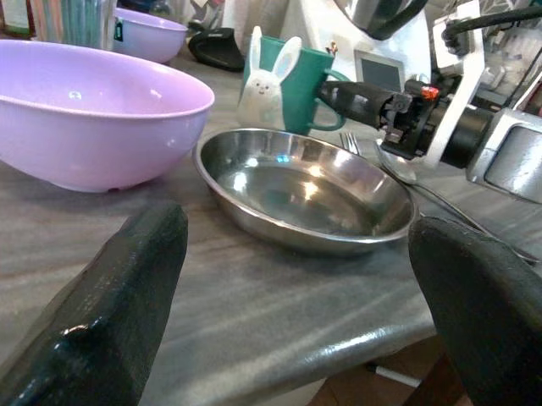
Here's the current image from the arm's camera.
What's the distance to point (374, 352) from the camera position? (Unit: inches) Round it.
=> approx. 7 in
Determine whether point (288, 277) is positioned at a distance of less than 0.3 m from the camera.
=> yes
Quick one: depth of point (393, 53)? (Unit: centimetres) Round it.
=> approx. 65 cm
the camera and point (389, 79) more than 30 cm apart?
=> yes
